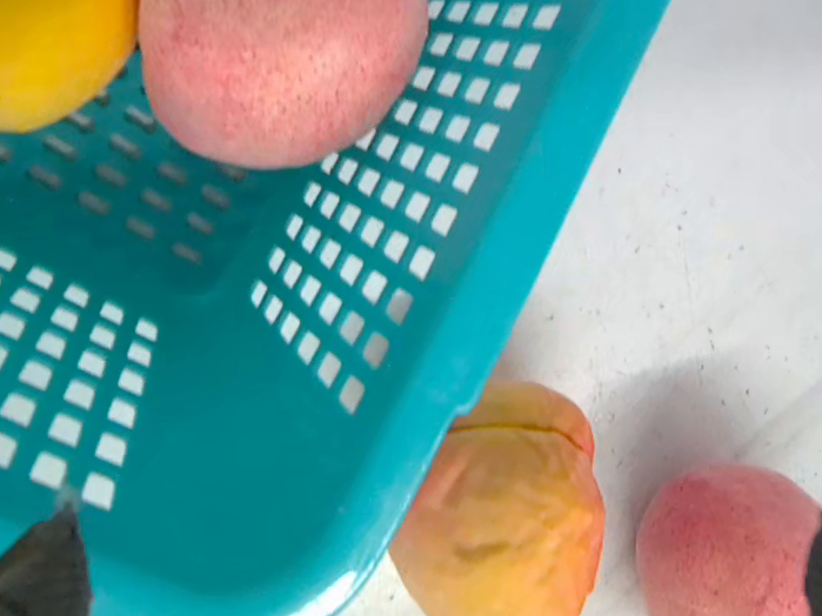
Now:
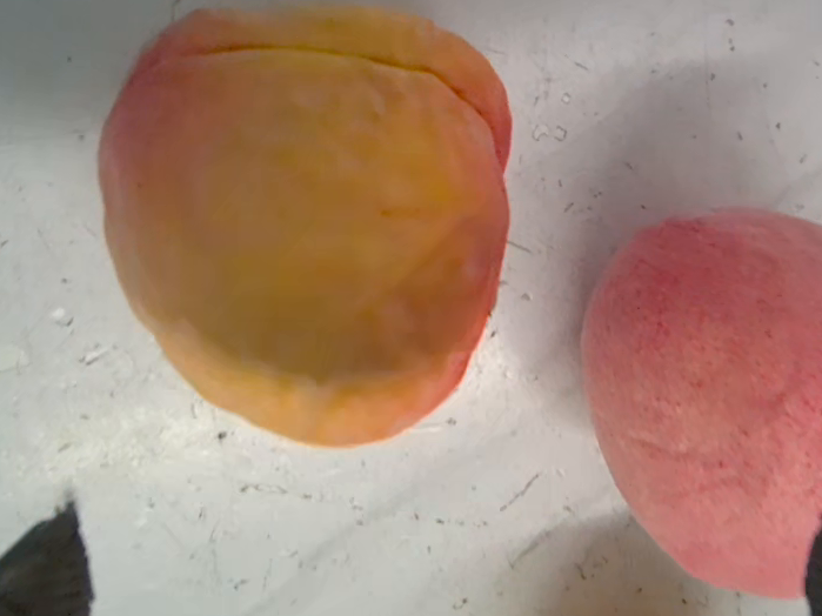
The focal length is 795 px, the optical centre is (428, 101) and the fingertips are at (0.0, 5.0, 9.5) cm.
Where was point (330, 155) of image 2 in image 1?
[514, 494]
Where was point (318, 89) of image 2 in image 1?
[503, 455]
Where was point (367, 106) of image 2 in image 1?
[529, 462]
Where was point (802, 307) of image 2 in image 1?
[770, 539]
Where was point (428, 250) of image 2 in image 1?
[560, 536]
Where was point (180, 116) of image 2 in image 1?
[440, 479]
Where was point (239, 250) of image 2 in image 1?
[472, 551]
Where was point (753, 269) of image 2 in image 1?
[739, 515]
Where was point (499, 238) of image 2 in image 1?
[597, 525]
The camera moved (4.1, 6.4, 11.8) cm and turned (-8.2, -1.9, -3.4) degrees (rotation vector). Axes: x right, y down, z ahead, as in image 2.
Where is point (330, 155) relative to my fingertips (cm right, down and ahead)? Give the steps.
In image 1: (514, 494)
Lens distortion: small, but non-square pixels can throw off triangulation
Depth by eye ~ 11.2 cm
Right of the camera = (x - centre x) * depth / focal length = (330 - 428) * 11.2 / 795 = -1.4 cm
Down from the camera = (y - centre y) * depth / focal length = (155 - 101) * 11.2 / 795 = 0.8 cm
From the fingertips = (right, down, depth) - fingertips = (-1.4, 0.8, 11.2) - (0.0, 5.0, 9.5) = (-1.4, -4.2, 1.7) cm
Would closing now pinch that exact spot? no
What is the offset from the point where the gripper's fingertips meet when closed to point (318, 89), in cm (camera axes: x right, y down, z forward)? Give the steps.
In image 1: (503, 455)
Lens distortion: small, but non-square pixels can throw off triangulation
Depth by eye ~ 11.6 cm
Right of the camera = (x - centre x) * depth / focal length = (318 - 428) * 11.6 / 795 = -1.6 cm
Down from the camera = (y - centre y) * depth / focal length = (89 - 101) * 11.6 / 795 = -0.2 cm
From the fingertips = (right, down, depth) - fingertips = (-1.6, -0.2, 11.6) - (0.0, 5.0, 9.5) = (-1.6, -5.2, 2.1) cm
Would closing now pinch that exact spot? no
